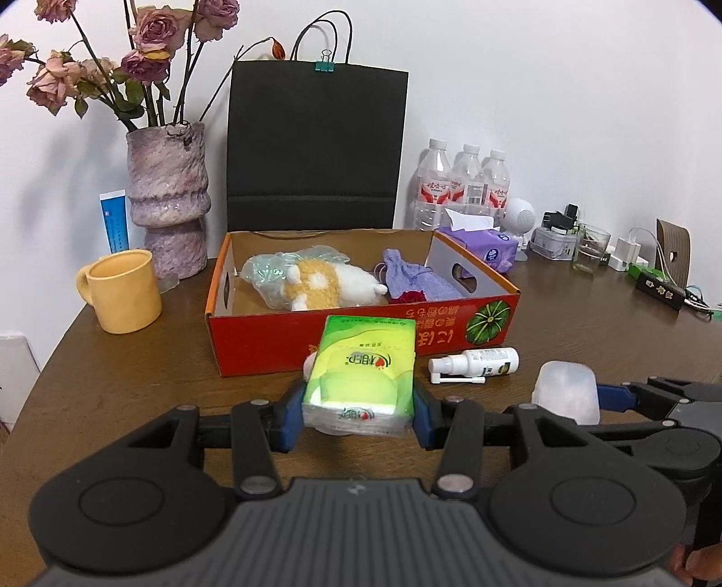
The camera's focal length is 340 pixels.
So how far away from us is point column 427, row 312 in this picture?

Roughly 32.6cm.

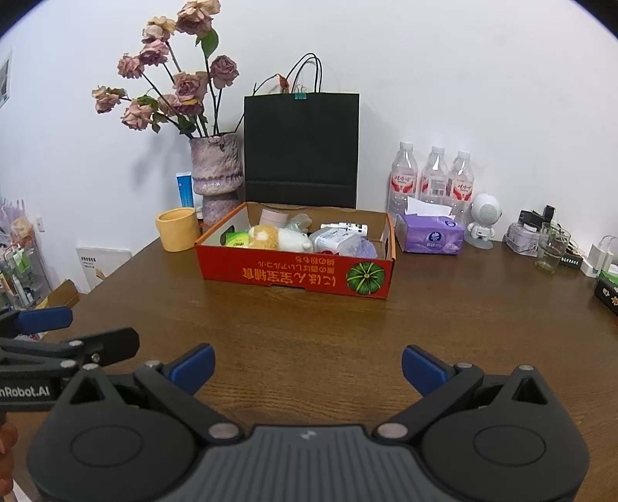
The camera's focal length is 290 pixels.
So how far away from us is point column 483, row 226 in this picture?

Roughly 62.3cm.

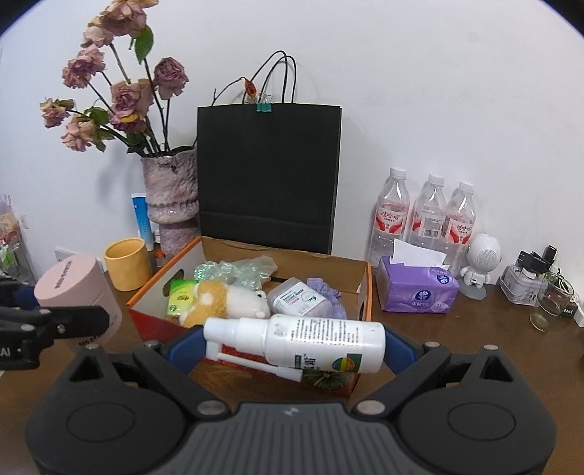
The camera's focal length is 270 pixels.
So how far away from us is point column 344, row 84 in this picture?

Roughly 42.7cm.

